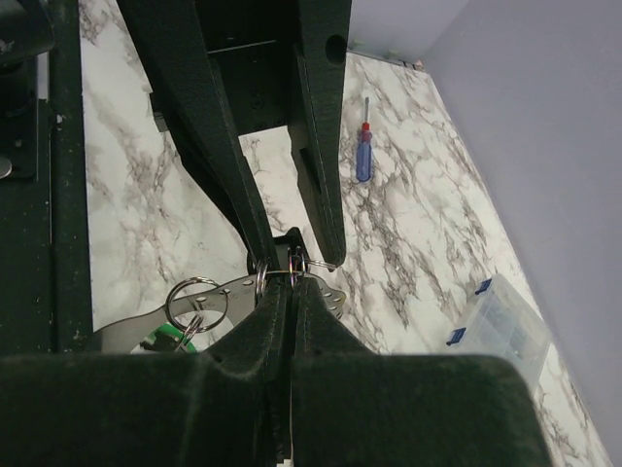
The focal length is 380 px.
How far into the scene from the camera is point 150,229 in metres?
0.422

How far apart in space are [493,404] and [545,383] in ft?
2.364

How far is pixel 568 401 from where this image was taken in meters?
0.617

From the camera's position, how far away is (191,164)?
0.172 m

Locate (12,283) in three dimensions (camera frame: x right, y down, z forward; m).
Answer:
(-0.275, 0.043, 0.342)

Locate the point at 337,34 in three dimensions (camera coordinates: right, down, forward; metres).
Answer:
(0.008, -0.068, 0.127)

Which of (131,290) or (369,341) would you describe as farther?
(369,341)

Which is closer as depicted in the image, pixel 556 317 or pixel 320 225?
pixel 320 225

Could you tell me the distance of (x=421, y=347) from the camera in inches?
20.62

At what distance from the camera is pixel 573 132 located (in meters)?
0.642

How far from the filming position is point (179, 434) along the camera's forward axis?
0.103 ft

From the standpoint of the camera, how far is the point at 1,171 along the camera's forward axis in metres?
0.373

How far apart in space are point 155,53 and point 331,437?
0.119 meters

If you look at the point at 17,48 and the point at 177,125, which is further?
the point at 17,48

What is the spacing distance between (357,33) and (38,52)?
0.630m

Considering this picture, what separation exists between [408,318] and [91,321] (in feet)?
1.277

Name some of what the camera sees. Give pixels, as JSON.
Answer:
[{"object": "wire keyring", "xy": [293, 271]}]

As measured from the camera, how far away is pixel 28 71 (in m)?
0.405
